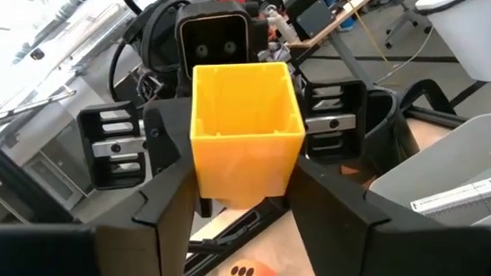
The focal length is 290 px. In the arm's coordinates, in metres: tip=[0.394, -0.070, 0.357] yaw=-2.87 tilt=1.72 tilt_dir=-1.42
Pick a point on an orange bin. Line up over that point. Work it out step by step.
Orange bin: at (248, 128)
Going straight down, the gripper lands at: (240, 165)
Error right in the image ≈ 0.012 m
Error up in the image ≈ 0.004 m
Image right, in the arm's axes = (cos(yaw), sin(yaw)) = (cos(-2.87), sin(-2.87)) = (-0.963, -0.268)
Image up, in the arm's axes = (-sin(yaw), cos(yaw)) = (0.268, -0.963)
Move = error right × image right + error up × image up = 0.012 × (-0.963, -0.268) + 0.004 × (0.268, -0.963) = (-0.010, -0.007) m
Goal = tip + move = (0.394, -0.070) + (-0.010, -0.007) = (0.384, -0.077) m
Distance to move = √((-0.010)² + (-0.007)²) = 0.012 m
Lined up before the move (within 0.02 m)? 0.012 < 0.02, so yes
